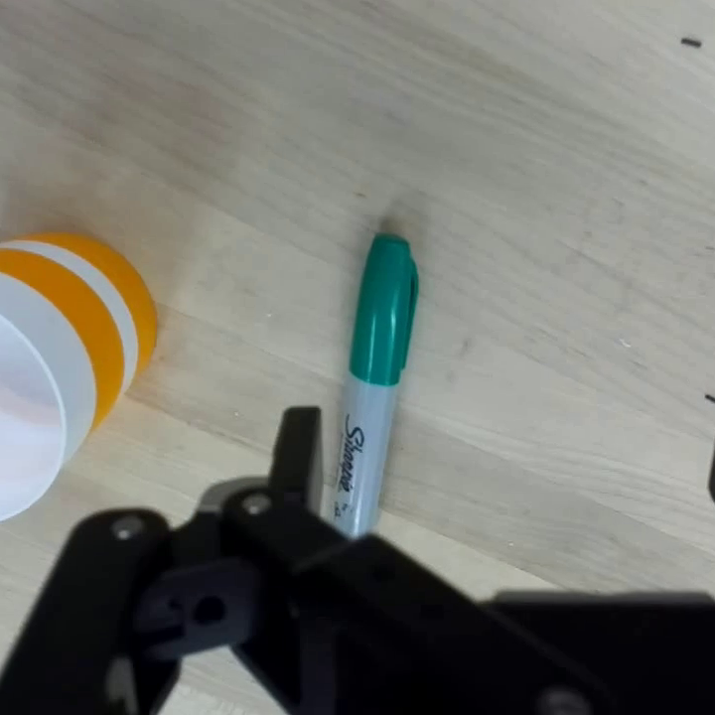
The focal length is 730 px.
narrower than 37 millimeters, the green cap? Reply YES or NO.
YES.
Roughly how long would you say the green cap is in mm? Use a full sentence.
At its longest, the green cap measures roughly 53 millimeters.
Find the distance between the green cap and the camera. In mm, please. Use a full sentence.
The camera sees the green cap at a depth of 246 millimeters.
